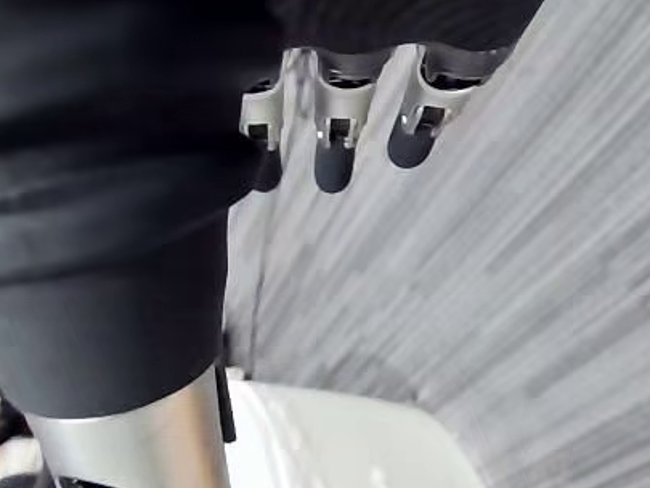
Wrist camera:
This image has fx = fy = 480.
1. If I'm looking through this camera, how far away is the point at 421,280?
~94.5 cm.
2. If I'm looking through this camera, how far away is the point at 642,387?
~63.6 cm.
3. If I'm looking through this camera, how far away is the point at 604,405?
~67.1 cm.
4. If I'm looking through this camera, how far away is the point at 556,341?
~72.9 cm.
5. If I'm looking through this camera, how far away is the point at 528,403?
~75.5 cm.
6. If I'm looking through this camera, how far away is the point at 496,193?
~82.9 cm.
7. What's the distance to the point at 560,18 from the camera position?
~76.5 cm.
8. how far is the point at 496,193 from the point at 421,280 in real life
~20.8 cm.
